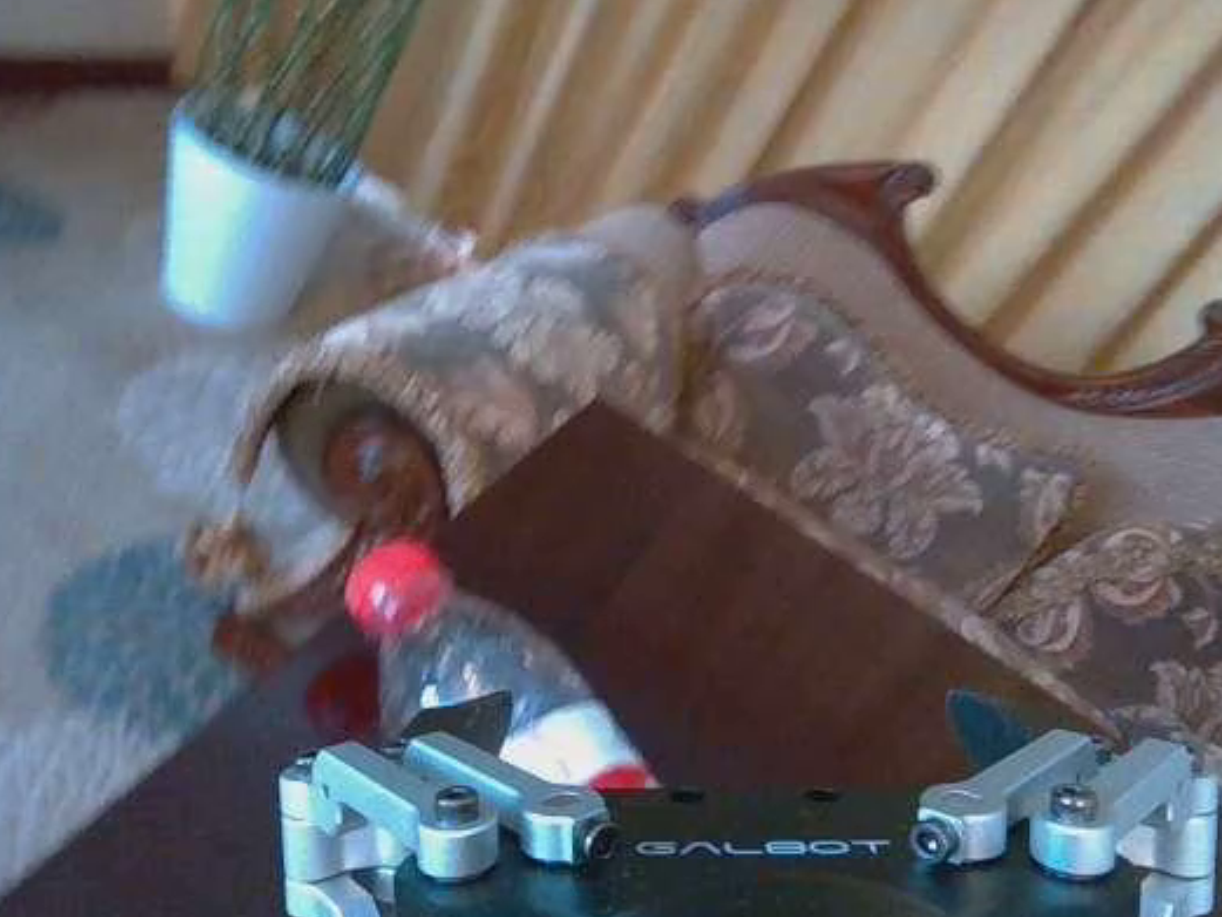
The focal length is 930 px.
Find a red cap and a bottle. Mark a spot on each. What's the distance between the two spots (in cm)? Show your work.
Red cap: at (397, 587), depth ≈ 31.0 cm
Bottle: at (456, 648), depth ≈ 29.6 cm
Difference in the image plane ≈ 3.0 cm
Depth difference = 31.0 − 29.6 = 1.4 cm
Straight-line distance = √(difference in the image plane² + depth difference²) = √(3.0² + 1.4²) = 3.3 cm
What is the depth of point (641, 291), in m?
1.339
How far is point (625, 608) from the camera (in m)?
0.432
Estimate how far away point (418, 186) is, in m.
2.357
